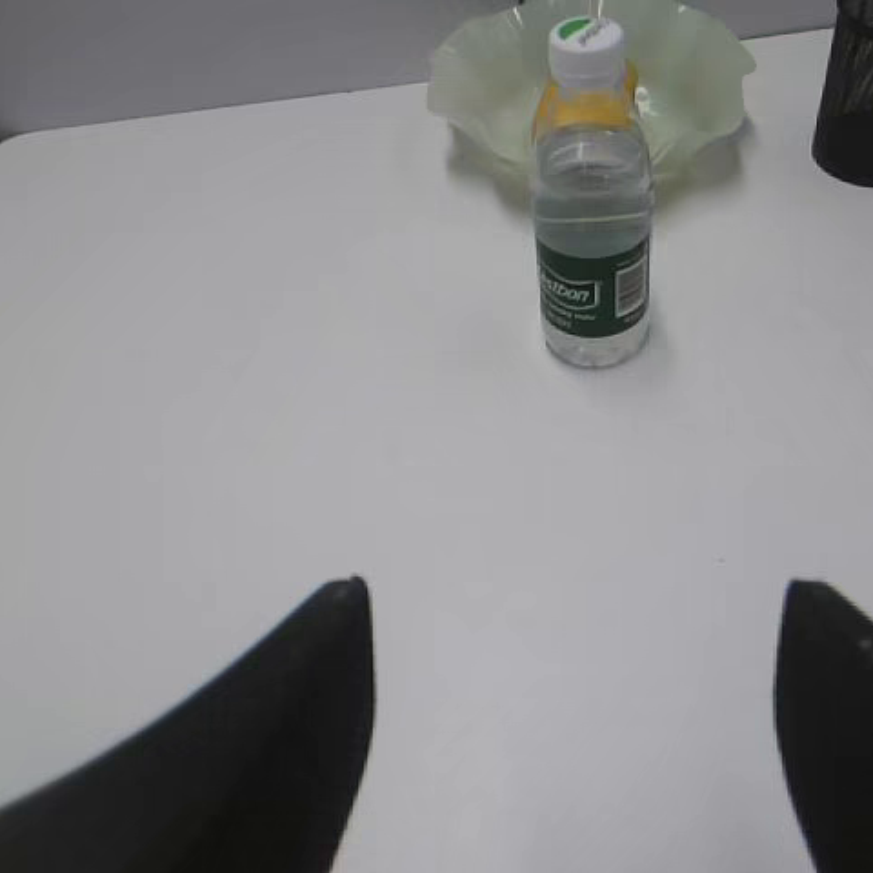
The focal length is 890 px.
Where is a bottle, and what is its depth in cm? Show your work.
Pixel: (592, 219)
Edges: (531, 184), (653, 184)
Apparent size = 653 - 531 = 122 px
Actual size ≈ 5.6 cm
Distance from the camera = focal length · actual size / apparent size = 890 · 5.6 / 122 = 40.9 cm
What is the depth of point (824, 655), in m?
0.10
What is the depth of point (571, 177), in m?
0.40
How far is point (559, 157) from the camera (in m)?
0.40
